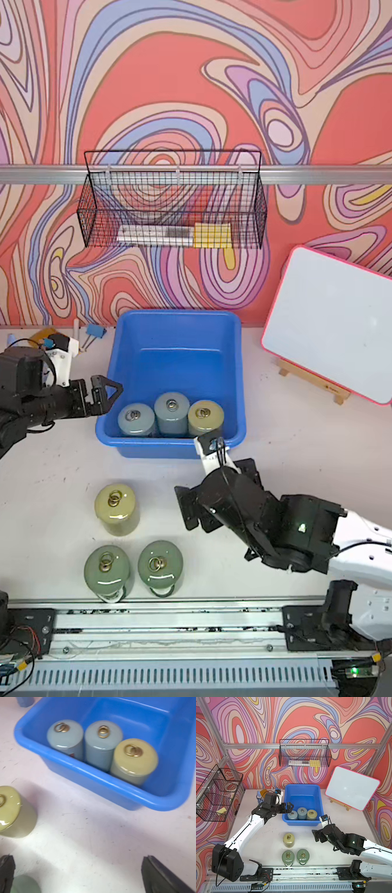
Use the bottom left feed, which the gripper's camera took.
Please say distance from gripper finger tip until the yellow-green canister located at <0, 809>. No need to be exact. It measures 18 centimetres.
